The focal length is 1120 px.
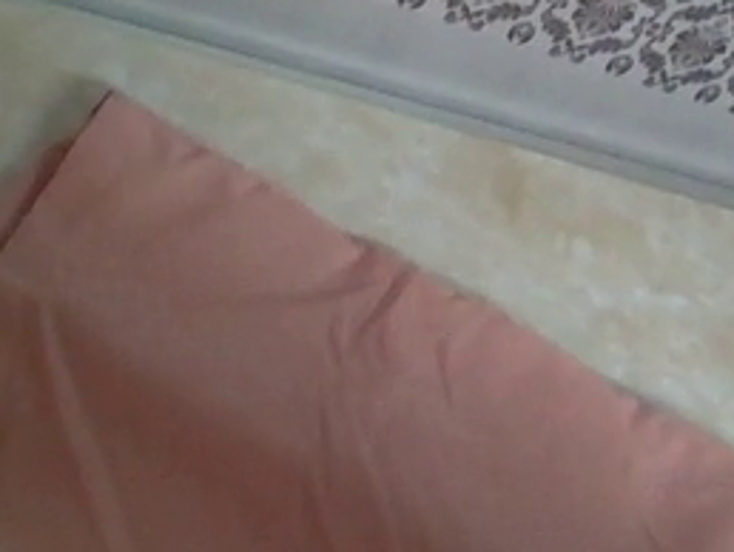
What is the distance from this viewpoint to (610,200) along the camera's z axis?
579 millimetres

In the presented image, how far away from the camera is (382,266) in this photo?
493 millimetres

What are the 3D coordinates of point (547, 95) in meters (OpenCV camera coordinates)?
(0.095, -0.095, 0.584)

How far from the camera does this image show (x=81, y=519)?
38.5cm

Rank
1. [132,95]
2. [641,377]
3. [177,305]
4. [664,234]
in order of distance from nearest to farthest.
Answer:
[177,305] < [132,95] < [641,377] < [664,234]

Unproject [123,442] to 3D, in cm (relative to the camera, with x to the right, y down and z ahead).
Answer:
(-8.5, 5.9, 40.5)

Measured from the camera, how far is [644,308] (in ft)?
1.811

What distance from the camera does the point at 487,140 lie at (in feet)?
1.841

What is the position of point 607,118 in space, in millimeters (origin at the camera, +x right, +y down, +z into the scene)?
(131, -86, 603)

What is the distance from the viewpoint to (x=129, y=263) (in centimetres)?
44.1

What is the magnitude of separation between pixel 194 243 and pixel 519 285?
0.511ft

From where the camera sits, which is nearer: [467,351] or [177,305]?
[177,305]

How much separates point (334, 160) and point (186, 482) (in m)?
0.170

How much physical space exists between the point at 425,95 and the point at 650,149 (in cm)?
14.1

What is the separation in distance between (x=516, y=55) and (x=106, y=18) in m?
0.198

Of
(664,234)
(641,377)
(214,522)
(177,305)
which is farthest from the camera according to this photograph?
(664,234)

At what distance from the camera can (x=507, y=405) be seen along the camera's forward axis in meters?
0.485

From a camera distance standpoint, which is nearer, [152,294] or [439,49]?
[152,294]

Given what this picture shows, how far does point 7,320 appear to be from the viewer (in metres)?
0.408

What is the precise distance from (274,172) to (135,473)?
0.500ft

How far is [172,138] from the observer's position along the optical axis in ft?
1.563

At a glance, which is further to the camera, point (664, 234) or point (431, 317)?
point (664, 234)

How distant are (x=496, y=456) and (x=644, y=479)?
7.8 cm
